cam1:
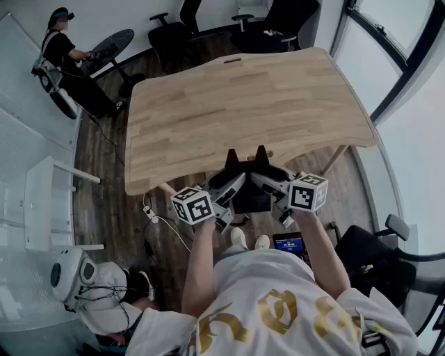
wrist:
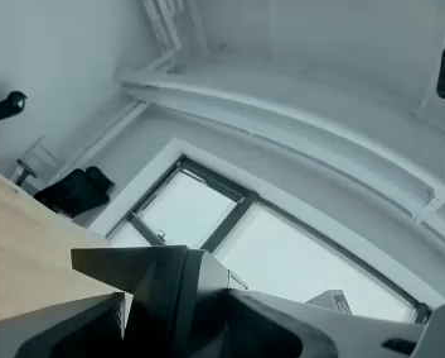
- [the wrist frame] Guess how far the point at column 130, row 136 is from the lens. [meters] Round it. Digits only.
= 2.2
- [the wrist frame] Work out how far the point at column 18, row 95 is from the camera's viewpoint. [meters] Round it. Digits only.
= 1.1
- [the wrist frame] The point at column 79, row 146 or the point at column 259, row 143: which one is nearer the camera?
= point at column 259, row 143
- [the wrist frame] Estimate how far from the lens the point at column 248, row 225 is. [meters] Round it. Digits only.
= 1.7
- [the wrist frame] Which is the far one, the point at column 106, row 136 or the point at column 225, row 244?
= point at column 106, row 136
